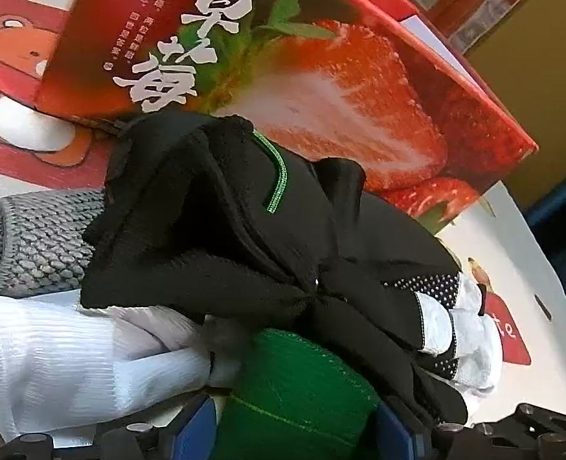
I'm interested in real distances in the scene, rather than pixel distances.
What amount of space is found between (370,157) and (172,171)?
17.6cm

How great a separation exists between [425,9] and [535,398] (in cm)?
60.9

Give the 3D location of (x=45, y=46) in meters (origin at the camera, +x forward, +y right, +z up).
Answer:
(0.263, -0.148, 0.119)

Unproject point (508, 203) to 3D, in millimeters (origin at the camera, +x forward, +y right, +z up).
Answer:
(689, 345, 48)

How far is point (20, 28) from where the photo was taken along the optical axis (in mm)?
261

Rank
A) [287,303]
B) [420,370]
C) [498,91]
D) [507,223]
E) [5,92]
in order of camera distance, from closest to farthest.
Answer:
[287,303], [420,370], [5,92], [507,223], [498,91]

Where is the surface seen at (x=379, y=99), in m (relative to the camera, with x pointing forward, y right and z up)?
(0.263, 0.054, 0.074)

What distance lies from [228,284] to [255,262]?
0.46 inches

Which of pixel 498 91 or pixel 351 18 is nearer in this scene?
pixel 351 18

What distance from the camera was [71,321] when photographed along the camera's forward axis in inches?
4.77

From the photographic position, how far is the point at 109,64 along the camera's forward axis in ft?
0.701

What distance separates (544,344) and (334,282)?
1.242 feet

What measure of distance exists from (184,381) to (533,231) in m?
0.810

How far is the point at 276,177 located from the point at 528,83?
0.727 meters

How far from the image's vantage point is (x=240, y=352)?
17.4cm

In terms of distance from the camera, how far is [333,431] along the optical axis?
0.137 meters

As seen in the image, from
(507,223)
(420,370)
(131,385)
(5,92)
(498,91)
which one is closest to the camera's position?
(131,385)

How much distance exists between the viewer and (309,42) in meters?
0.227

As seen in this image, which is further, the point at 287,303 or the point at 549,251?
the point at 549,251

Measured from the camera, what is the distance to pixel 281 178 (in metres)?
0.216

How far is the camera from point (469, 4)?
0.697 m

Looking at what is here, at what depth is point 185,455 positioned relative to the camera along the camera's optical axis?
9.7 centimetres
